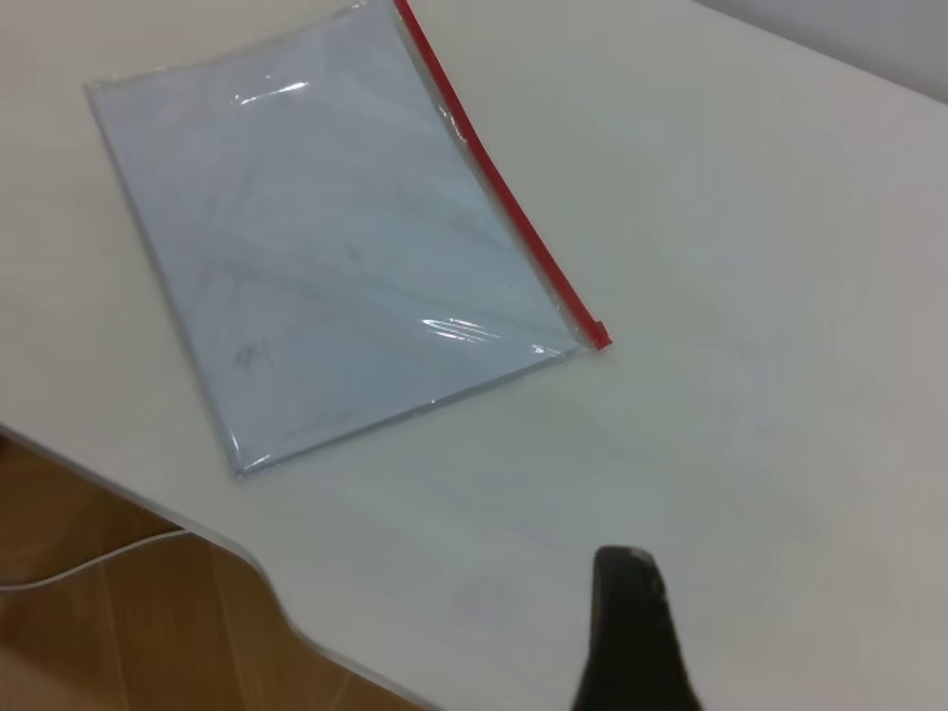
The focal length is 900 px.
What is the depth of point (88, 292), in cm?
53.2
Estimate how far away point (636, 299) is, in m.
0.57
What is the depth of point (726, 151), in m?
0.65
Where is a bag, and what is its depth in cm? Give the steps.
Position in the image: (328, 252)
Edges: (165, 289), (491, 160)
Span in pixels = sqrt((491 - 165)^2 + (289 - 160)^2) = 351 px
True span: about 23.2 cm
Depth = focal length * true span / span in pixels = 900 * 23.2 / 351 = 59.5 cm
